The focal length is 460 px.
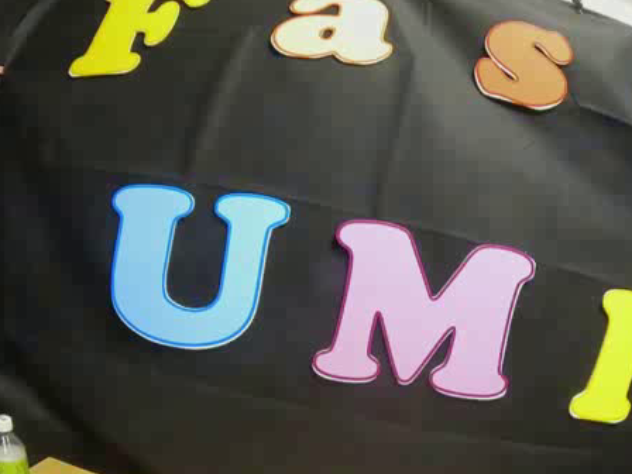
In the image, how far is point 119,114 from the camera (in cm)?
83.0

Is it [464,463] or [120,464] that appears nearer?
[464,463]

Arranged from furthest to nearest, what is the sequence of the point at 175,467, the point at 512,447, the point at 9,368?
the point at 9,368 > the point at 175,467 > the point at 512,447

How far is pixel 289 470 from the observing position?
73.5cm

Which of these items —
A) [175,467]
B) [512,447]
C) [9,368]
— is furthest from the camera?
[9,368]

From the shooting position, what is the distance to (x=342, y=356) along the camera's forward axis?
2.430 ft

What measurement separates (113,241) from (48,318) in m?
0.234

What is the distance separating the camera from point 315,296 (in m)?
0.756

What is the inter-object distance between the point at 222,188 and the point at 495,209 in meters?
0.463

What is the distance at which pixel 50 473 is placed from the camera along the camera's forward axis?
72.6 centimetres

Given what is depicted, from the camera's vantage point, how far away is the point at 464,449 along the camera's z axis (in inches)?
27.70

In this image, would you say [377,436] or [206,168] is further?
[206,168]

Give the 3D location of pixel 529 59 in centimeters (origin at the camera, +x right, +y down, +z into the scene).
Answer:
(38.0, -41.1, 75.7)

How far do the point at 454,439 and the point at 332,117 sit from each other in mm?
679

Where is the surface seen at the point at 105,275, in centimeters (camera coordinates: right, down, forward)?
(-39.5, 6.4, 80.3)

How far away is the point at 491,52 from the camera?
2.508 ft

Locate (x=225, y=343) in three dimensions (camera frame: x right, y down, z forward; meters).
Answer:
(-0.160, 0.204, 0.767)

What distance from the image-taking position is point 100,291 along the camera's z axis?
31.62 inches

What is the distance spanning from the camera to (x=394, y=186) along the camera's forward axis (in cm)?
75.8

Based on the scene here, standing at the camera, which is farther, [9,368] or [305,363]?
[9,368]

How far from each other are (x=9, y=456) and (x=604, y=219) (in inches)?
43.44

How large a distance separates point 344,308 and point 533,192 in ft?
1.305

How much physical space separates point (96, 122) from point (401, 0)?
635 millimetres
